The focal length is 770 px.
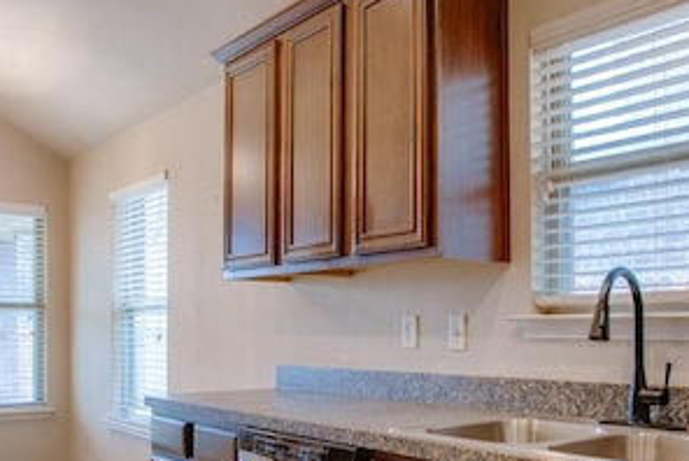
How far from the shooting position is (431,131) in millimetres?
2409

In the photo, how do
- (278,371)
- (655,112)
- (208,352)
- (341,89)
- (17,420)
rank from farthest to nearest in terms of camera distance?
1. (17,420)
2. (208,352)
3. (278,371)
4. (341,89)
5. (655,112)

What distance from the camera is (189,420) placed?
2.89 m

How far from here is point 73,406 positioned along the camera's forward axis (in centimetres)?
596

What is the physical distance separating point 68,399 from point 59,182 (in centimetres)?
164

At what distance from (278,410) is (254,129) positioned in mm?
1265

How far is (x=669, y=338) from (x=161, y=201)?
3.58 meters

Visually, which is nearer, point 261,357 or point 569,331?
point 569,331

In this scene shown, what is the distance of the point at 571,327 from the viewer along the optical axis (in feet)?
7.41

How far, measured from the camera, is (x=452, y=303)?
273cm

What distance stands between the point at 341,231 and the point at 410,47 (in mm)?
678

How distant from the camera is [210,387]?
168 inches

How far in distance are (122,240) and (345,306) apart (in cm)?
259

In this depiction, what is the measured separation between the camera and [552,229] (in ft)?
8.00

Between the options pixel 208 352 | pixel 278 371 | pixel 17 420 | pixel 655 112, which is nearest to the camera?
pixel 655 112

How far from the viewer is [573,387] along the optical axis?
220cm

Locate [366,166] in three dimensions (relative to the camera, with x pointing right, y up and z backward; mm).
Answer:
(84, 209, -2646)

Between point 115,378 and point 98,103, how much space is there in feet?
5.85

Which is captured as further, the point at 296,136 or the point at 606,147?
the point at 296,136

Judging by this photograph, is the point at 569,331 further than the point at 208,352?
No

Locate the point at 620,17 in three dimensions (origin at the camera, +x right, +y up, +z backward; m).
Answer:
(0.82, 0.62, -2.26)

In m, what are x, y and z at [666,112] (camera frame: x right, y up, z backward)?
(0.92, 0.33, -2.14)

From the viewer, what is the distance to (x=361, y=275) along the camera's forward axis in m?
3.21
